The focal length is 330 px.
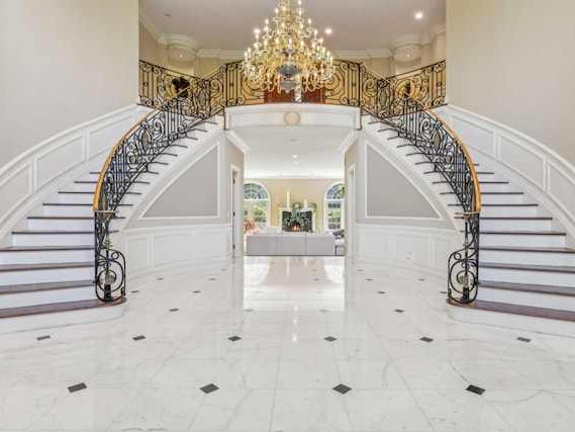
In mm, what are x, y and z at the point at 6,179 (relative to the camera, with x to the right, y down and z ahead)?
(-3575, -465, 4351)

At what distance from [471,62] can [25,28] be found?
7.15 metres

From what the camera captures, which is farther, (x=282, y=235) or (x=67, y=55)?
(x=282, y=235)

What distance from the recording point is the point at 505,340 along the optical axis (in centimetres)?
307

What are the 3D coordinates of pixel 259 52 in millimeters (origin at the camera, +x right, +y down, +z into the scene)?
(-407, -2389, 4832)

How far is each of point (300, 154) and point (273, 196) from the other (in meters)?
6.97

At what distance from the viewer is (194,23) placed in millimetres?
8489

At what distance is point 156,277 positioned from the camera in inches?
231

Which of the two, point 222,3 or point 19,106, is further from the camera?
point 222,3

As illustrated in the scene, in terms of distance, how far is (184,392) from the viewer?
2.31 m

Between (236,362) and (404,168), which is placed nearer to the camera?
(236,362)

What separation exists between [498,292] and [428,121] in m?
3.83

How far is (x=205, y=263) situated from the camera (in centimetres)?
681

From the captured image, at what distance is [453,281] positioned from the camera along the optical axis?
4.93 meters

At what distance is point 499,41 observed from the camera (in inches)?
212

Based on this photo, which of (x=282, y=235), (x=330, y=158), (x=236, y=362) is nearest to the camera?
(x=236, y=362)

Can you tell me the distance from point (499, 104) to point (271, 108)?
429cm

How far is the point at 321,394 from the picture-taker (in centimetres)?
225

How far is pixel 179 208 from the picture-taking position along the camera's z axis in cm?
642

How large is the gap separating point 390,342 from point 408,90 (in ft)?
22.5

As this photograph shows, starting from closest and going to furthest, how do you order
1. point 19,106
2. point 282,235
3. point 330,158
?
1. point 19,106
2. point 282,235
3. point 330,158

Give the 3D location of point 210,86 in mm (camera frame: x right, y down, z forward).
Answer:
(-1711, -2899, 7463)

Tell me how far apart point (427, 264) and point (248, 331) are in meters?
3.71
